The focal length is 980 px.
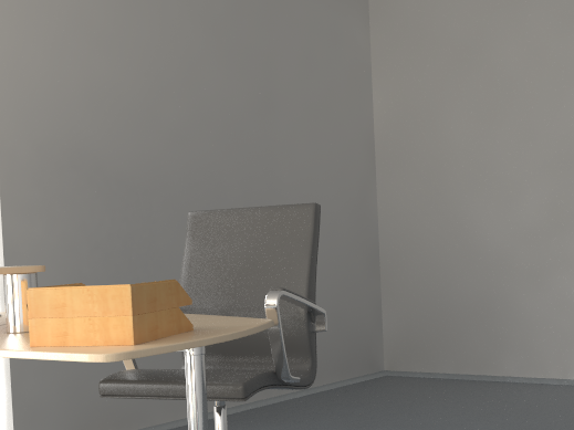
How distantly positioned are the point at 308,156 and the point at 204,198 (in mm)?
1020

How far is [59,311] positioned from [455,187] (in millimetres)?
4749

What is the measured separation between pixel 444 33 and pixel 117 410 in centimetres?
328

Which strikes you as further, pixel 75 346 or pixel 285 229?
pixel 285 229

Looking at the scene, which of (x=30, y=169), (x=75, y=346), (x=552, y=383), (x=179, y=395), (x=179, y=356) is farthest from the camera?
(x=552, y=383)

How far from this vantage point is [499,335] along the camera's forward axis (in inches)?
243

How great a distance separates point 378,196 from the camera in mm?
6708

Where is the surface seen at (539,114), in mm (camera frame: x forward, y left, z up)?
(6039, -1513, 599)

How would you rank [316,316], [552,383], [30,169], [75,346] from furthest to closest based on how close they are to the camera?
[552,383], [30,169], [316,316], [75,346]

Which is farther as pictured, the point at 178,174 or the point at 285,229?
the point at 178,174

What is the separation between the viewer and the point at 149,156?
4994 mm

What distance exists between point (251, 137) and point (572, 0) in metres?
2.05

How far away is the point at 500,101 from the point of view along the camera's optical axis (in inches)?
244

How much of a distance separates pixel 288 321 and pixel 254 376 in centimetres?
43

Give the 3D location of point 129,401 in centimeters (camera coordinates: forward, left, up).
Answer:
(477, 78, -92)

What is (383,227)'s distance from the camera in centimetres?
669

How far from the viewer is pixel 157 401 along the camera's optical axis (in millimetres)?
4925

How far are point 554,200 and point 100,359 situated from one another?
15.4 ft

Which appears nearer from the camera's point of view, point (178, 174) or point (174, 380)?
point (174, 380)

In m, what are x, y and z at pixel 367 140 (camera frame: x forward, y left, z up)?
(6.66, -0.54, 0.49)

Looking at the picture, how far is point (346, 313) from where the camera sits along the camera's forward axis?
20.8ft

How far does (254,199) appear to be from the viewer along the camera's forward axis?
223 inches

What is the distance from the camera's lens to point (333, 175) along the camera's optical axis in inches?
249
